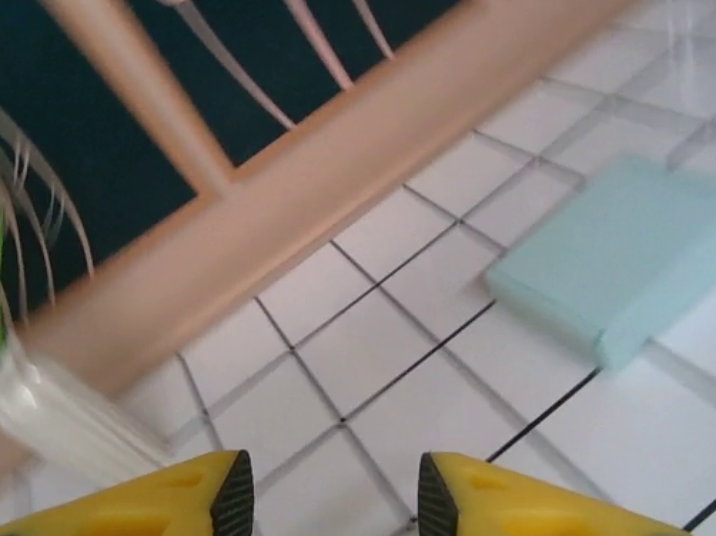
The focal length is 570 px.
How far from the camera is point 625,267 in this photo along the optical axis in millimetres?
391

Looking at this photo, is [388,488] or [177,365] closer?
[388,488]

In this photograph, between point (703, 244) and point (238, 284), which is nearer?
point (703, 244)

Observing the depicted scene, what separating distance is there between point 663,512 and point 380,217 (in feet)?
1.206

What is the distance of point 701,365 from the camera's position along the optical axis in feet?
1.214

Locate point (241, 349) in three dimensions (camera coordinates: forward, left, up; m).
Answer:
(0.547, 0.114, -0.080)

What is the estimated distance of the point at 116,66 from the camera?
0.467 metres

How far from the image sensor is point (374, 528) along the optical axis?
1.243ft

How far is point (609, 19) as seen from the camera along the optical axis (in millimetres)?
678

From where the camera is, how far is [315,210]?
2.051 feet

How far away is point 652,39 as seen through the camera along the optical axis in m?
0.620

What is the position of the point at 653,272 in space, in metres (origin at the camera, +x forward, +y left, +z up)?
(0.379, -0.194, -0.003)

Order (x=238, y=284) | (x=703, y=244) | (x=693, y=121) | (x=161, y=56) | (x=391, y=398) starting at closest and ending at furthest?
(x=703, y=244) → (x=391, y=398) → (x=161, y=56) → (x=693, y=121) → (x=238, y=284)

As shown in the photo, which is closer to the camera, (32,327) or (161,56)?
(161,56)

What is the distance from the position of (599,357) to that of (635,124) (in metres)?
0.274

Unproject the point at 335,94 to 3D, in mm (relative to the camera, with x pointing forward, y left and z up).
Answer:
(575, 23, 176)

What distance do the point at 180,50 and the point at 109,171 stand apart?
126mm

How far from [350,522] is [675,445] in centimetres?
21.2

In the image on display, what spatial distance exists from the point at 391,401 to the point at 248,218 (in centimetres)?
25.8

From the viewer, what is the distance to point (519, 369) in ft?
1.371

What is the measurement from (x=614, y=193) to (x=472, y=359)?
16.6cm

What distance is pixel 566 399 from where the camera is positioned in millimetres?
389

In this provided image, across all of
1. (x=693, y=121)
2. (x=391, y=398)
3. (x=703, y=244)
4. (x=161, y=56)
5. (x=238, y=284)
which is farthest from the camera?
(x=238, y=284)
